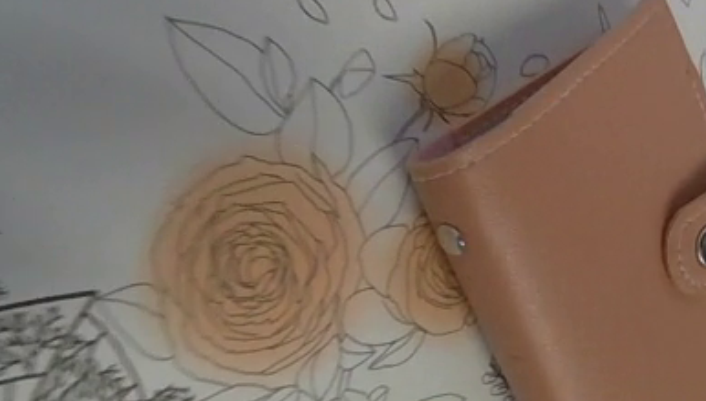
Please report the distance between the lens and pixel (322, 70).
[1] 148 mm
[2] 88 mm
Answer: 1
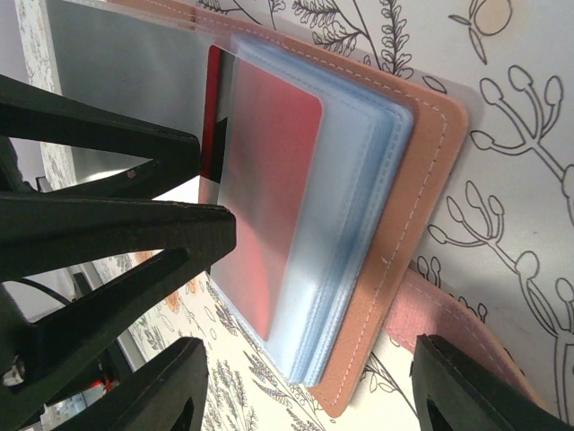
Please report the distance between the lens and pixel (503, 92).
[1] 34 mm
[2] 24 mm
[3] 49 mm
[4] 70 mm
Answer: 4
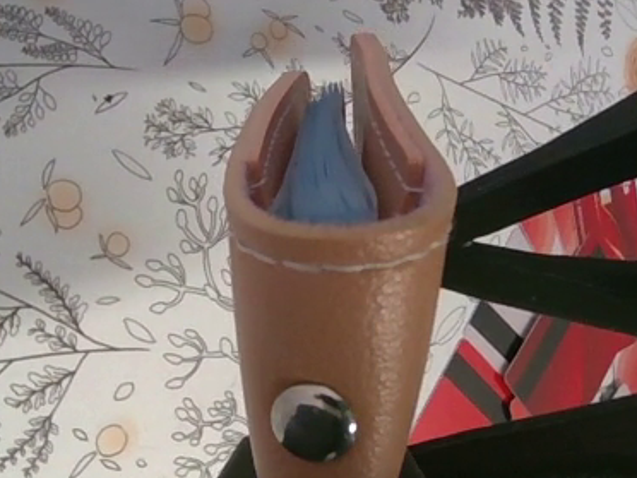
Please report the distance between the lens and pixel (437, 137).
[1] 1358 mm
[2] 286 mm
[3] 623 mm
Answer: 2
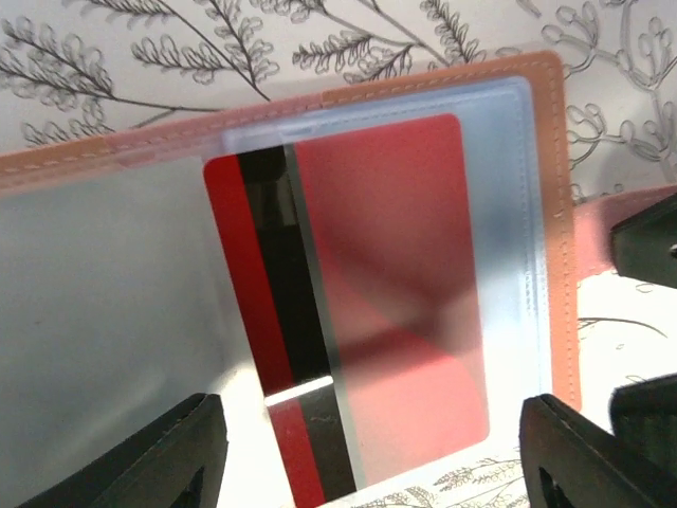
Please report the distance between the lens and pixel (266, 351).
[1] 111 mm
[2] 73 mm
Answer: 1
